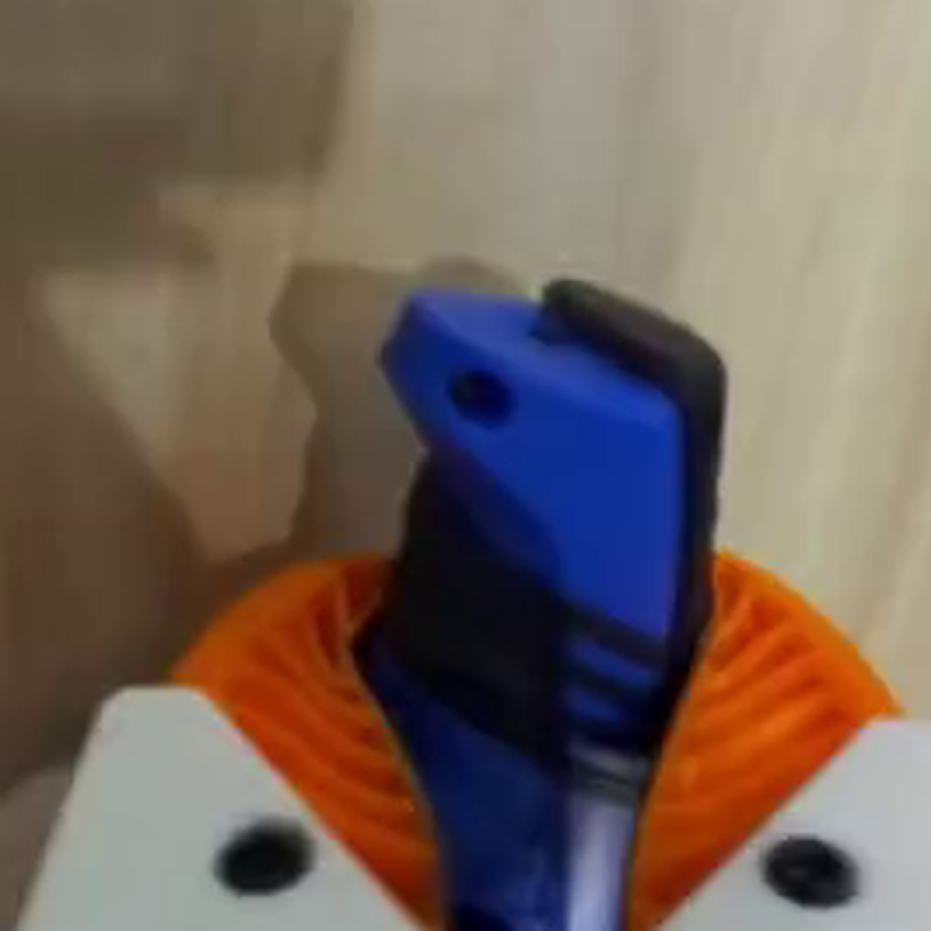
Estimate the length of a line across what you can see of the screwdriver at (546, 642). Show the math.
Actual size: about 4.4 cm
Opposite edges: (370, 626), (691, 656)
Size in the image = sqrt((691 - 370)^2 + (656 - 626)^2) = 322 px
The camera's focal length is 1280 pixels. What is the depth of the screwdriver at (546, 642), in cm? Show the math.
Distance = focal length * actual size / size in the image = 1280 * 4.4 / 322 = 17.5 cm
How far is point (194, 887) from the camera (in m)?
0.13
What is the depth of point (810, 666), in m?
0.17
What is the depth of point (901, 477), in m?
0.29
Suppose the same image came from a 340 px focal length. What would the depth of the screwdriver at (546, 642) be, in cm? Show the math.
Distance = focal length * actual size / size in the image = 340 * 4.4 / 322 = 4.6 cm
